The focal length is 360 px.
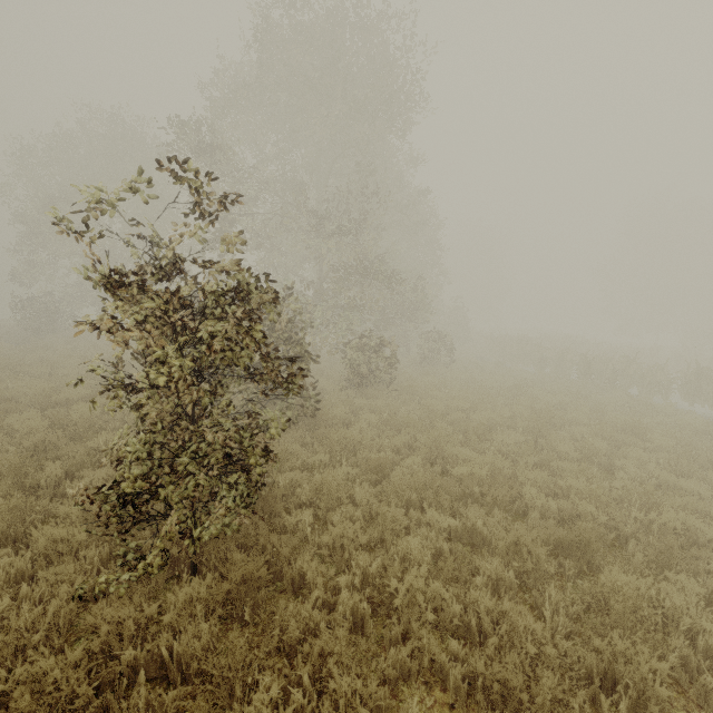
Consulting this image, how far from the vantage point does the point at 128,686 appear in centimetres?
315

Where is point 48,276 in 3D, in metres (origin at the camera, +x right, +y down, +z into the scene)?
(-21.66, -5.60, 25.06)

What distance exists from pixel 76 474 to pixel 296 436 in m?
4.06

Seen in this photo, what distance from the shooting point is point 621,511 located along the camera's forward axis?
19.0 feet

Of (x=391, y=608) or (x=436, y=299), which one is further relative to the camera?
(x=436, y=299)

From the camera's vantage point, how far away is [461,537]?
5.38 meters

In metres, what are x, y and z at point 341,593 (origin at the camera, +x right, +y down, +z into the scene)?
(-0.16, 2.56, 3.86)

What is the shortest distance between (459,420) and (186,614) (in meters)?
8.16

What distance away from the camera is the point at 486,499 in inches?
225

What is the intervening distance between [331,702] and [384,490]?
130 inches

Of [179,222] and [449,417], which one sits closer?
[449,417]

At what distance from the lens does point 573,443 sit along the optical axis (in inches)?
324

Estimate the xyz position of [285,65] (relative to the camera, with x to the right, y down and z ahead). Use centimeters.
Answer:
(-303, -1249, 1528)

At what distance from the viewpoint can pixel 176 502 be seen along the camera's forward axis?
3.34 m

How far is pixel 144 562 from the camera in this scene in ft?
11.1

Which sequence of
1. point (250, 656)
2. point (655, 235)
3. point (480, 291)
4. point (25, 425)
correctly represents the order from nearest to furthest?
point (250, 656) → point (25, 425) → point (655, 235) → point (480, 291)

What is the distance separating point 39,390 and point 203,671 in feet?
35.0

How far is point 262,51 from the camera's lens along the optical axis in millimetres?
14539

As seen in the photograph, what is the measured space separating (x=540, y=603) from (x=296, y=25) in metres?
21.1

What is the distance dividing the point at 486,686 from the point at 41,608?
4010mm

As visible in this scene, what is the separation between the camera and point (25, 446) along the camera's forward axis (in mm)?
6648

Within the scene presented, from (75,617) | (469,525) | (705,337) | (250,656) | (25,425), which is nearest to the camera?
(250,656)

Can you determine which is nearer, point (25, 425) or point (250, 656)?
point (250, 656)
